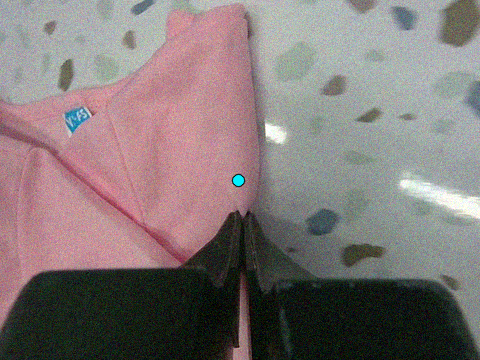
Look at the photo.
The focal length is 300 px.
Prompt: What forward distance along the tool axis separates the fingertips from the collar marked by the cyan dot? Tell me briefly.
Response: 1.1 cm or so.

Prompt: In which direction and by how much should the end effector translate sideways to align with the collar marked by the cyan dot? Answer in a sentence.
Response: My estimate is 0.2 cm to the left.

